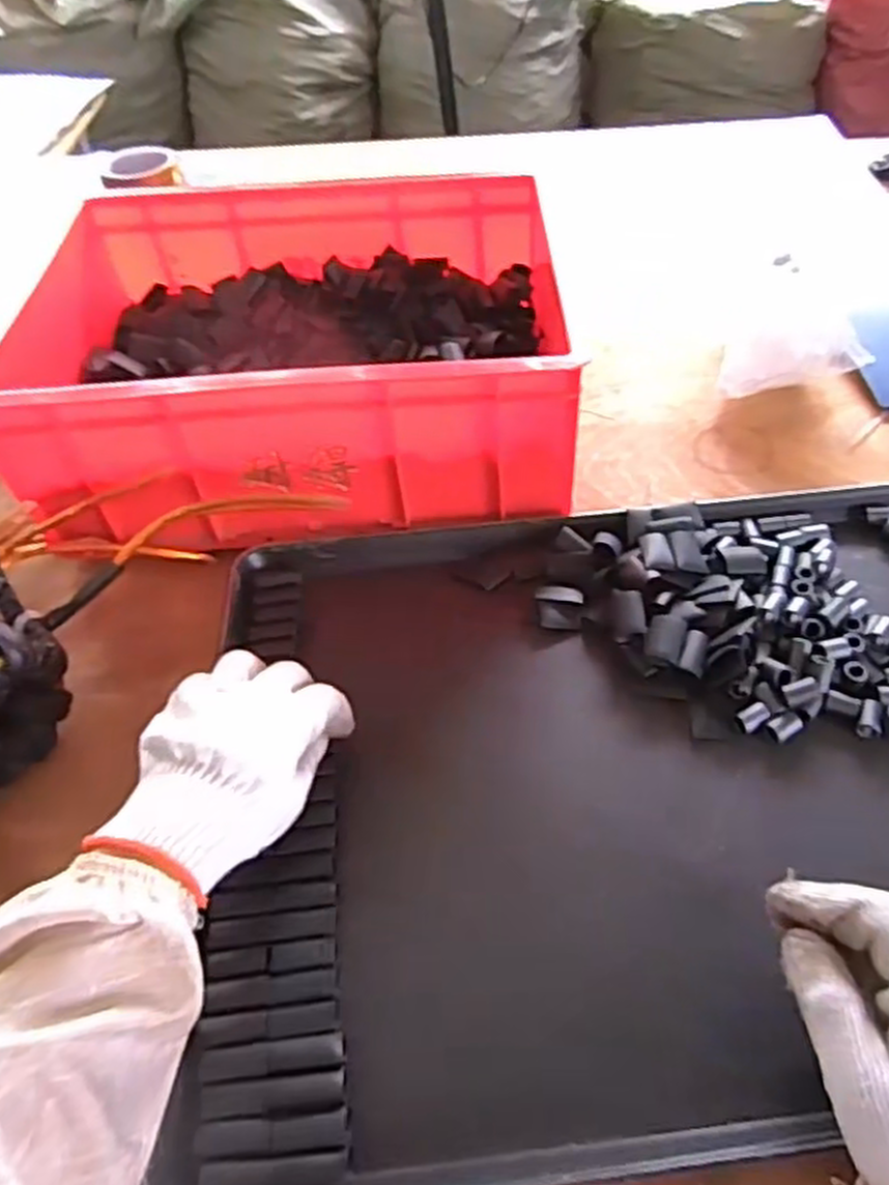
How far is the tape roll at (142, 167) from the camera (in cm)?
97.8
